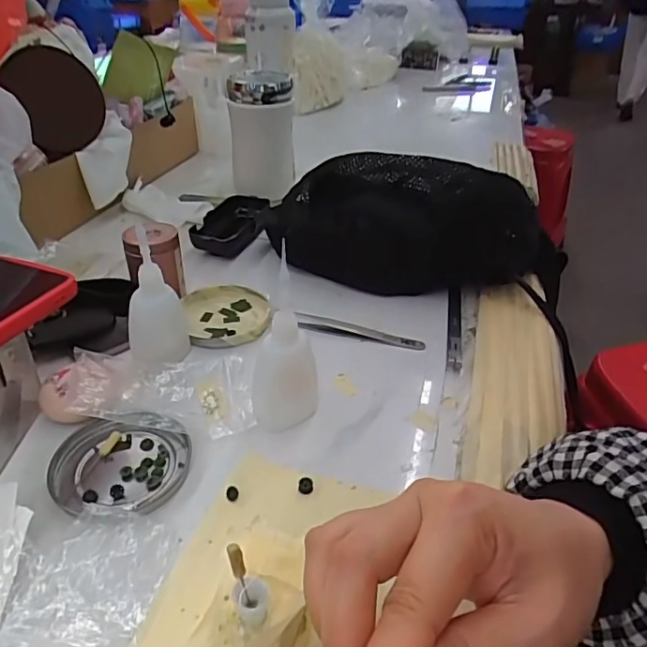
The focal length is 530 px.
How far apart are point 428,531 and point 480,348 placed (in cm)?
26.0

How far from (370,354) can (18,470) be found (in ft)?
0.823

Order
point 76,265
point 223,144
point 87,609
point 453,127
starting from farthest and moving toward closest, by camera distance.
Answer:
point 453,127 → point 223,144 → point 76,265 → point 87,609

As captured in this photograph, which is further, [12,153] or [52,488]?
[12,153]

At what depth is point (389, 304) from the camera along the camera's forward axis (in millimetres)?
488

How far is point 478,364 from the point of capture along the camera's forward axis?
40.7 centimetres

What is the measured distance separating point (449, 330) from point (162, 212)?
37.0 cm

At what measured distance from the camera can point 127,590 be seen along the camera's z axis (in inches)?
10.18

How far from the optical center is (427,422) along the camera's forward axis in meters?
0.364

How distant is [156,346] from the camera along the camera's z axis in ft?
1.275

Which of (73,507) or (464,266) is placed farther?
(464,266)

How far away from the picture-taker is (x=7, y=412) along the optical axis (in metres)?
0.328

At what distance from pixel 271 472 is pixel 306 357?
0.237ft

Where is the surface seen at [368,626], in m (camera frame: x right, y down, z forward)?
(0.014, 0.096, 0.169)

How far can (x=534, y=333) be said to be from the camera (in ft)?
1.459

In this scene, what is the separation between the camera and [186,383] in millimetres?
382

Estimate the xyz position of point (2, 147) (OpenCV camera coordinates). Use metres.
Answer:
(-0.281, -0.154, 0.467)

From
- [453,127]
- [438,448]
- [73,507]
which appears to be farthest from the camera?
[453,127]

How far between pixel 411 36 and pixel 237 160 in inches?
32.64

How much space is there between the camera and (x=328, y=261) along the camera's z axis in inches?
18.97

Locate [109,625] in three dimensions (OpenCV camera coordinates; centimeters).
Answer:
(-9.9, 13.9, 24.6)

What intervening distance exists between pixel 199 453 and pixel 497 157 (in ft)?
2.222
